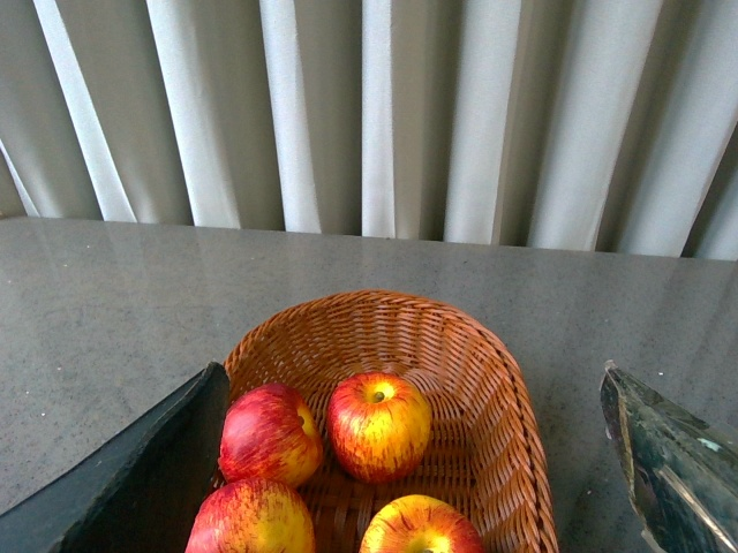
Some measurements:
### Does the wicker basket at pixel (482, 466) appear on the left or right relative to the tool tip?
Right

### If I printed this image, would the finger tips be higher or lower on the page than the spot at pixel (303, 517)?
Higher

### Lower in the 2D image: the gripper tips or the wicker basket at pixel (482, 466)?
The wicker basket at pixel (482, 466)

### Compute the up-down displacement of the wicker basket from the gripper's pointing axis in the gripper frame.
20.3 cm down

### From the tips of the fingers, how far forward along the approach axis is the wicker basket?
About 13.8 cm

